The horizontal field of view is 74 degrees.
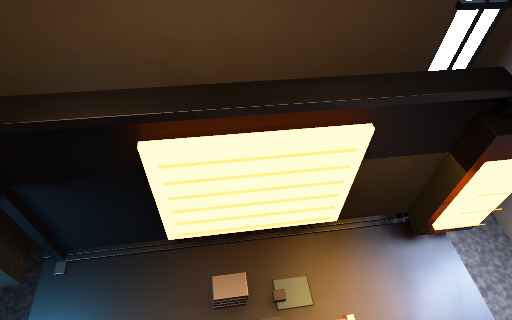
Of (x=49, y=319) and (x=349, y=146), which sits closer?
(x=349, y=146)

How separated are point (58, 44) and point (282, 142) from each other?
2.142 meters

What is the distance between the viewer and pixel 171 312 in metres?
1.976

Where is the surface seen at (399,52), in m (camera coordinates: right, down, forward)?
(1.347, -1.009, 3.176)

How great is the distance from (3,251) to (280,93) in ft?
5.885

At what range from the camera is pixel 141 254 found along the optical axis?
7.226ft

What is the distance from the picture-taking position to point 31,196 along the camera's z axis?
171.3 cm

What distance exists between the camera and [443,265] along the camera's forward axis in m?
2.225

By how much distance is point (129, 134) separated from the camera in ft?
4.902

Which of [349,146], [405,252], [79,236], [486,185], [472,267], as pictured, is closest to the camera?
[349,146]

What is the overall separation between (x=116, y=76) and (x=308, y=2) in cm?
172.8

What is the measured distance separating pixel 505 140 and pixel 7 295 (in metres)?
3.711

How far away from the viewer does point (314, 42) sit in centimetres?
296.4

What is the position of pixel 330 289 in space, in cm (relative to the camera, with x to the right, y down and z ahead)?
(46.2, 80.2, 209.6)

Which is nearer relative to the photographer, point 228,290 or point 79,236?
point 228,290

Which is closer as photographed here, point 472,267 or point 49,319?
point 49,319

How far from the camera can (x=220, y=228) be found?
2.109m

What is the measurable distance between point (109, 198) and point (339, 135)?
1.245 metres

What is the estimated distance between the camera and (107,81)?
2.959 m

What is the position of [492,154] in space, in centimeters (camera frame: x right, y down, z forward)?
(120.6, -2.8, 172.5)

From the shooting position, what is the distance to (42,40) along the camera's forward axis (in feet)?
8.553

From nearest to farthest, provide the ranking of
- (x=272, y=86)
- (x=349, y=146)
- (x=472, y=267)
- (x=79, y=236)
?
(x=272, y=86)
(x=349, y=146)
(x=79, y=236)
(x=472, y=267)

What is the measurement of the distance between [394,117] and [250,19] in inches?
62.25
